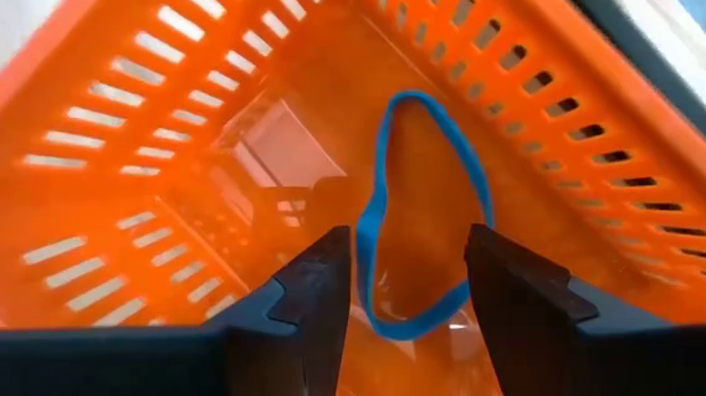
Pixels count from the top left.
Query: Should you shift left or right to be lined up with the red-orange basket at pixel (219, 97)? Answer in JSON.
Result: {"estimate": "left"}
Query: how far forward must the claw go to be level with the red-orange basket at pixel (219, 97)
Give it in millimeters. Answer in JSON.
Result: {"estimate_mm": 18}
